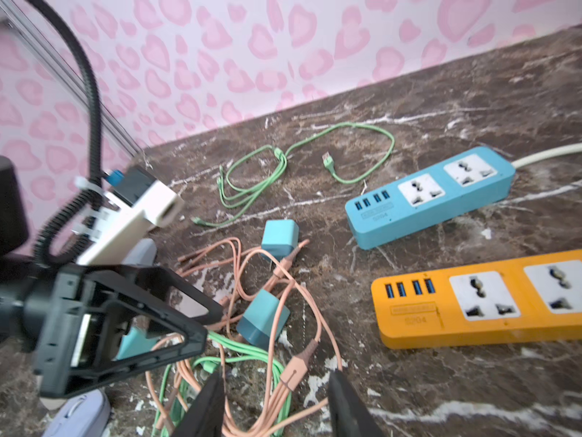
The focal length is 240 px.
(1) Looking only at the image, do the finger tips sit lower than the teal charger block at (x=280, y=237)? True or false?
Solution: True
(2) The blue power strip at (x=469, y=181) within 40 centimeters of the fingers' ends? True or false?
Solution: True
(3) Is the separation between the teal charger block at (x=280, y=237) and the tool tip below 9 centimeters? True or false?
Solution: False
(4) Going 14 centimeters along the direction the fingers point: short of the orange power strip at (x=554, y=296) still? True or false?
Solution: False
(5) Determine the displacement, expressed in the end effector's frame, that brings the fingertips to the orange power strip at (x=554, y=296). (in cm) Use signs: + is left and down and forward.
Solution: -20, 3, 7
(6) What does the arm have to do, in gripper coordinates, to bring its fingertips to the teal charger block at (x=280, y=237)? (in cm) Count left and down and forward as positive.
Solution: -1, 6, 20
